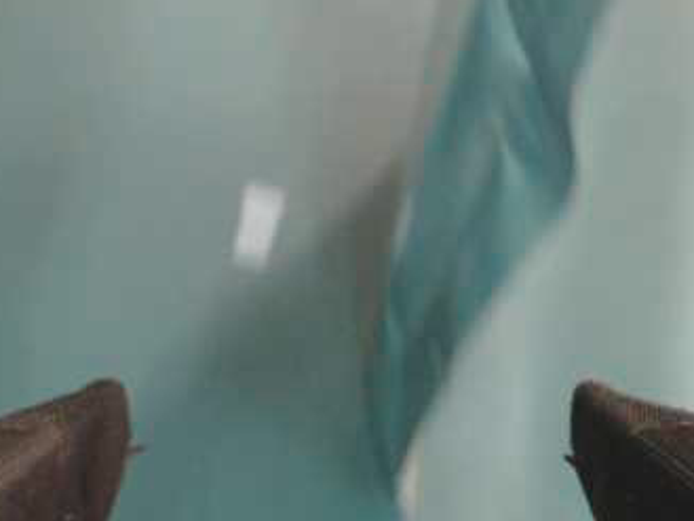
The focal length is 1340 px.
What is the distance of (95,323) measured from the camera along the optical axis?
0.251 meters

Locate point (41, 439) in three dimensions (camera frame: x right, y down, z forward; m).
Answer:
(-0.028, 0.016, 0.122)

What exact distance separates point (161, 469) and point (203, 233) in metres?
0.051

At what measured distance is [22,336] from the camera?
0.814ft

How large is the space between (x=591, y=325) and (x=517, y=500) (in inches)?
1.67

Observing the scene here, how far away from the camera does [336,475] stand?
9.47 inches

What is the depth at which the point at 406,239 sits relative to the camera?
0.870ft

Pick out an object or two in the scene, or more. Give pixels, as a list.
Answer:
- bag [477,207]

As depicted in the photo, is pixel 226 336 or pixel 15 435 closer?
pixel 15 435

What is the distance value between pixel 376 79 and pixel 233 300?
6.5cm

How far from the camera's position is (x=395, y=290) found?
0.860 ft

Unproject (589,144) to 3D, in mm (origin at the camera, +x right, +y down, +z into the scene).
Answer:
(53, -25, 291)

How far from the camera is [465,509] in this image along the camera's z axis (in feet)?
0.788

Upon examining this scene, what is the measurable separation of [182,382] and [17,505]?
0.133 m

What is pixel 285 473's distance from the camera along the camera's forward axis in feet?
0.785

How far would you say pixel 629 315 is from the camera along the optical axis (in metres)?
0.267

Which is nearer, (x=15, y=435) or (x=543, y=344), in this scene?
(x=15, y=435)
